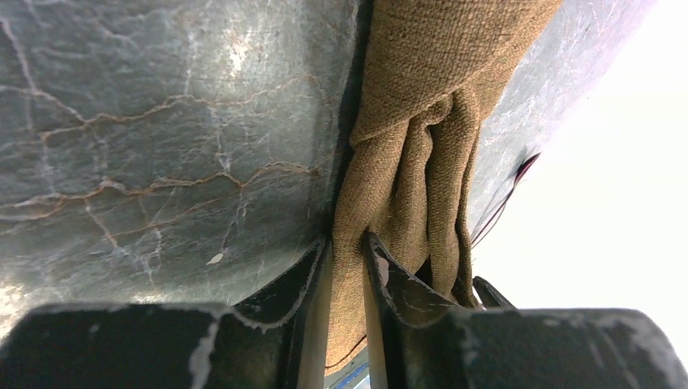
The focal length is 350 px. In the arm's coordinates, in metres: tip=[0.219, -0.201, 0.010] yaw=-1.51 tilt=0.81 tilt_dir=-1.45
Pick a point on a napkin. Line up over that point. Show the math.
Napkin: pixel (422, 81)
Spot straight below the gripper: (334, 231)
Error right in the image ≈ 0.014 m
Error up in the image ≈ 0.073 m
Image right, in the arm's axes = (cos(yaw), sin(yaw)) = (cos(-1.51), sin(-1.51)) = (0.061, -0.998)
Image up, in the arm's axes = (-sin(yaw), cos(yaw)) = (0.998, 0.061)
Move = error right × image right + error up × image up = 0.014 × (0.061, -0.998) + 0.073 × (0.998, 0.061) = (0.074, -0.010) m
Goal = tip + move = (0.219, -0.201) + (0.074, -0.010) = (0.293, -0.211) m
Length of the move = √(0.074² + (-0.010)²) = 0.075 m
Lined up before moving (within 0.02 m)? 0.075 ≥ 0.02, so no
